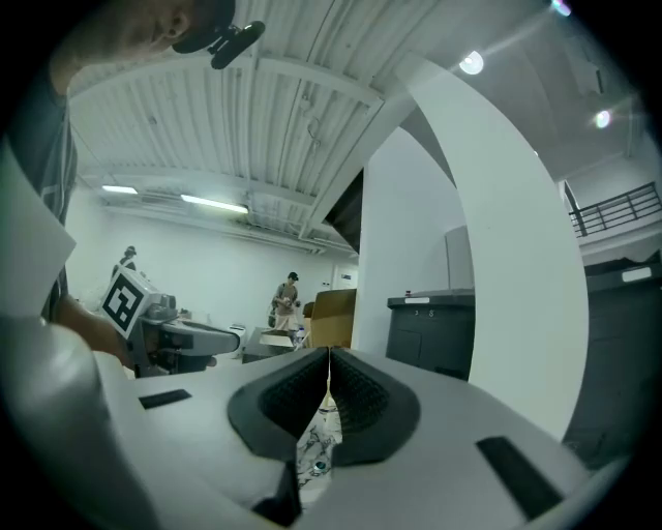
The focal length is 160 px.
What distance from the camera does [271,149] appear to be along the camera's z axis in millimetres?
1607

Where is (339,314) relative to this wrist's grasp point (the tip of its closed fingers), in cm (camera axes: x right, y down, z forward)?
(6.8, 33.0, 110.2)

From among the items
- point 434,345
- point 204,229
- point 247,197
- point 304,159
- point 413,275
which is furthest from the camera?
point 204,229

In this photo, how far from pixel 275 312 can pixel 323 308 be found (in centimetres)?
251.0

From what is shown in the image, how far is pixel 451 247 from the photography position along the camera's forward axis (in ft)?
5.280

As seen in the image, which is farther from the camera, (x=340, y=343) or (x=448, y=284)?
(x=448, y=284)

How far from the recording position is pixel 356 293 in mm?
1141

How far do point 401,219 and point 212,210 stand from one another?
3.779 meters

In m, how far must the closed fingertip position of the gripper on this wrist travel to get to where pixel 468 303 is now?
0.659

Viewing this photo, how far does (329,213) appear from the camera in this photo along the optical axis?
8.885 ft

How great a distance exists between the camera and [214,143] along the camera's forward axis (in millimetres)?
1406

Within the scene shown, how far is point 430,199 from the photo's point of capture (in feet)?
5.855

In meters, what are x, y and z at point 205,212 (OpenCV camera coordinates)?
(-2.924, -1.229, 2.918)

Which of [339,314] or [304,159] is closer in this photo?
[339,314]

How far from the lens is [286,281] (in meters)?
3.635

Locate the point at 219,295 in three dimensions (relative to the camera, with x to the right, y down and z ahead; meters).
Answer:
(-2.451, 0.646, 2.952)

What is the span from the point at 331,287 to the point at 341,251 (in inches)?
41.96

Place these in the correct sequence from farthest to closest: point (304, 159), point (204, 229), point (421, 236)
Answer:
point (204, 229) → point (304, 159) → point (421, 236)

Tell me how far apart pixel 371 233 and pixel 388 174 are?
33.25 inches

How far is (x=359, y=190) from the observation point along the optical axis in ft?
6.552

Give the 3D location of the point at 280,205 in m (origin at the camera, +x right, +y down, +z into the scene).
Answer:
(-0.965, -1.138, 2.751)

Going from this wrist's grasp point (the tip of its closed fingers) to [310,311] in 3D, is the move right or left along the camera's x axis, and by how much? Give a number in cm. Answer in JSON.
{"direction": "left", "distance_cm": 19.6}

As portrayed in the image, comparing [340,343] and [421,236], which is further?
[421,236]

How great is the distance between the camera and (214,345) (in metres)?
0.164

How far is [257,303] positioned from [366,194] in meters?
3.144

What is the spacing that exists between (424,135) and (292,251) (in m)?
3.823

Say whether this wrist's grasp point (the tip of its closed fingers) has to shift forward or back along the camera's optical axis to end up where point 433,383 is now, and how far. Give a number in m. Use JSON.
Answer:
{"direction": "back", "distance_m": 0.051}
